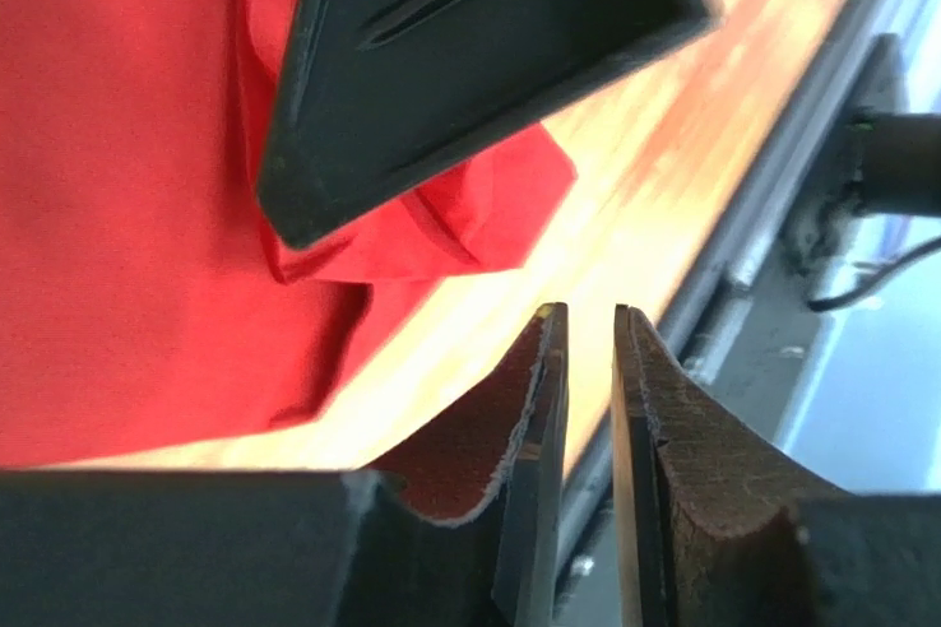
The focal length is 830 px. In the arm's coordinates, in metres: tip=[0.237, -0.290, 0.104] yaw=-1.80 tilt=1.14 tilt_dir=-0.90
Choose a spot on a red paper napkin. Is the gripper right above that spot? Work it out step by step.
Red paper napkin: at (154, 331)
Where the gripper would land: (277, 276)
Gap right in the image: about -0.031 m
Gap up in the image: about -0.009 m
Image right, in the arm's axes = (cos(yaw), sin(yaw)) = (cos(-1.80), sin(-1.80)) = (-0.227, -0.974)
Image up, in the arm's axes = (-sin(yaw), cos(yaw)) = (0.974, -0.227)
Move = gap right * image right + gap up * image up = -0.031 * (-0.227, -0.974) + (-0.009) * (0.974, -0.227) = (-0.002, 0.032) m
New position = tip + move = (0.237, -0.290) + (-0.002, 0.032) = (0.235, -0.258) m
Distance to move = sqrt((-0.002)^2 + 0.032^2) = 0.032 m
Lined up (within 0.02 m)? 0.032 >= 0.02, so no
